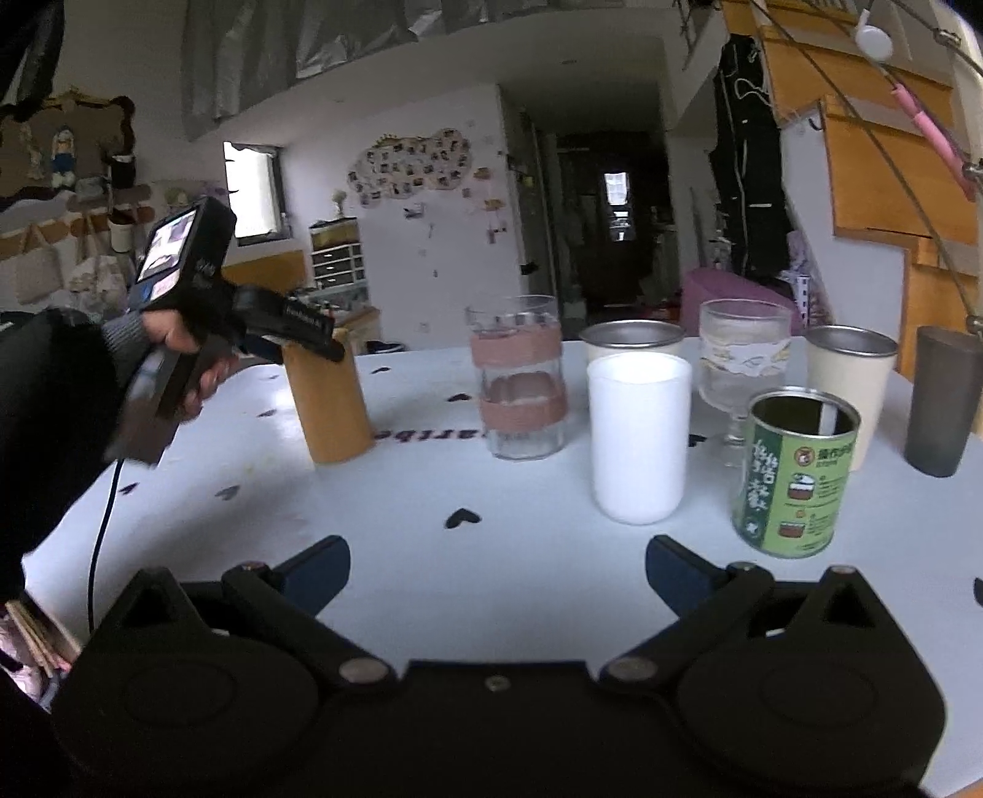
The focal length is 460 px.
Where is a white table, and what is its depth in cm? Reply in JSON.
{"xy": [381, 528], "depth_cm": 31.8}
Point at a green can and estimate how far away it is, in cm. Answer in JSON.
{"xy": [792, 473], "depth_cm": 20.9}
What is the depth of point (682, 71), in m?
1.400
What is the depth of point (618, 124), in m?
3.530
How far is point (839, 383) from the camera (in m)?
0.261
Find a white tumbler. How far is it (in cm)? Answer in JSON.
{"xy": [635, 439], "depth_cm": 25.5}
